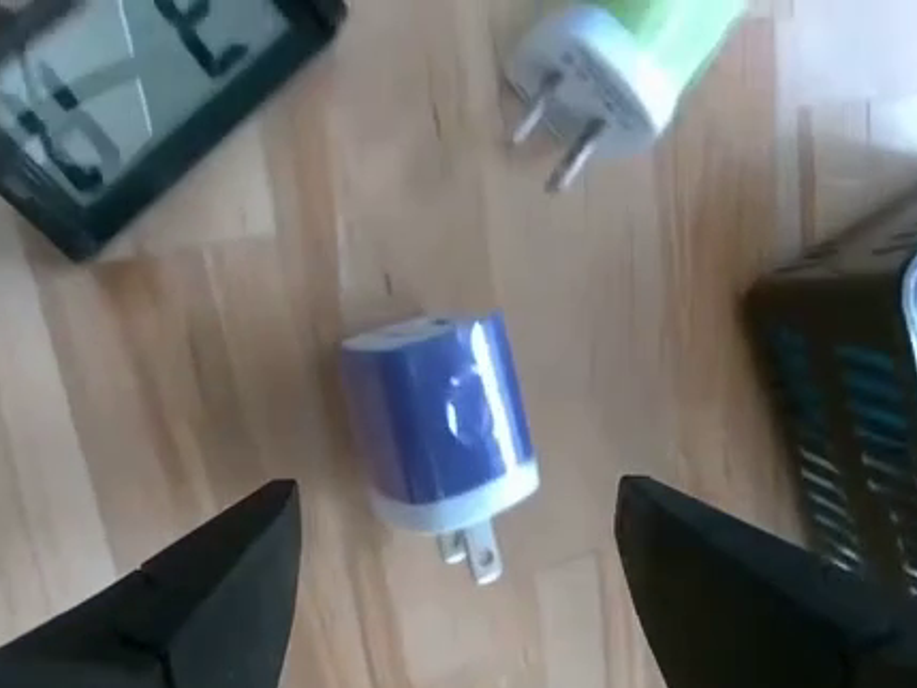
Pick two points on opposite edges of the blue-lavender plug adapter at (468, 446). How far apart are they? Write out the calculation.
Real size ≈ 3.0 cm
Opposite edges: (369, 470), (529, 432)
Apparent size = √((529 − 369)² + (470 − 432)²) = 164 px
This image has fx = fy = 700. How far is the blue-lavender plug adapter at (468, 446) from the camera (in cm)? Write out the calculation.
Depth = focal length × real size / apparent size = 700 × 3.0 / 164 = 12.8 cm
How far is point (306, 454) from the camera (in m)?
0.142
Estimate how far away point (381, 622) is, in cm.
15.5
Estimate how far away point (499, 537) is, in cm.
16.2
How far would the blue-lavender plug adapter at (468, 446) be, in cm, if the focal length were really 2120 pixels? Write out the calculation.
Depth = focal length × real size / apparent size = 2120 × 3.0 / 164 = 38.8 cm
